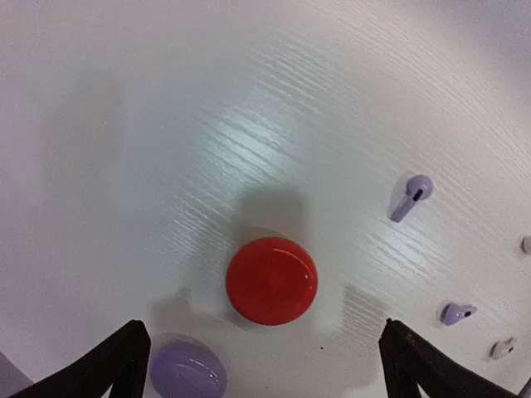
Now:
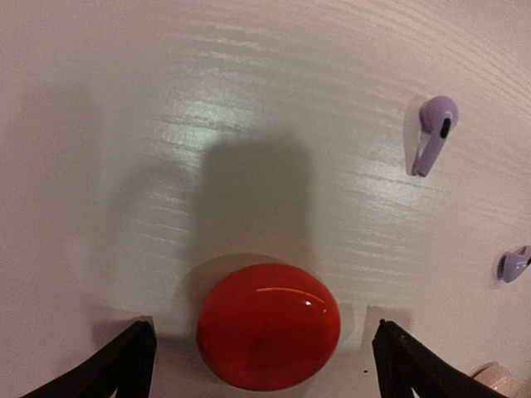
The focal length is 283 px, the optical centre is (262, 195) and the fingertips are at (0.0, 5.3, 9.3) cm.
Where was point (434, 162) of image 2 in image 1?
[405, 214]
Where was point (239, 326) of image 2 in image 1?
[255, 267]
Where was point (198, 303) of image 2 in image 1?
[232, 254]
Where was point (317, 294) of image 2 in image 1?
[305, 262]
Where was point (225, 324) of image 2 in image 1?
[248, 264]
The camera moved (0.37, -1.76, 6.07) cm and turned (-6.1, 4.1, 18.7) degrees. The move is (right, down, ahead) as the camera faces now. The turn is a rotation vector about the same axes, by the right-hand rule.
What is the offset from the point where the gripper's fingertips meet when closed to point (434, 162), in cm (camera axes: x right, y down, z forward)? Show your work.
Match in image 1: (405, 214)
Lens distortion: large, but it has little effect on this depth
With the camera's turn undone = (405, 214) rotated by (6.1, -4.1, -18.7) degrees = (375, 142)
Shift in x = 375 − 434 = -59 px
Pixels from centre = 375 − 262 = 113 px
Depth = (focal length × move right − pixels from centre × move ahead) / shift = (283 × 0.37 − 113 × 6.07) / (-59) = (104.71 − 685.91) / (-59) = -581.2 / (-59) = 9.9 cm
Right of the camera ≈ 6.9 cm
Down from the camera ≈ -1.3 cm
From the fingertips = (right, down, depth) − fingertips = (6.9, -1.3, 9.9) − (0.0, 5.3, 9.3) = (6.9, -6.6, 0.6) cm
Between the fingers? no
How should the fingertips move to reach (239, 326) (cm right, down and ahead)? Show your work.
Match in image 1: (255, 267)
Lens distortion: too large to triangulate
Estimated depth ≈ 8.0 cm
Right of the camera ≈ -0.7 cm
Down from the camera ≈ 4.0 cm
From the fingertips = (right, down, depth) − fingertips = (-0.7, 4.0, 8.0) − (0.0, 5.3, 9.3) = (-0.7, -1.3, -1.3) cm
Between the fingers? maybe
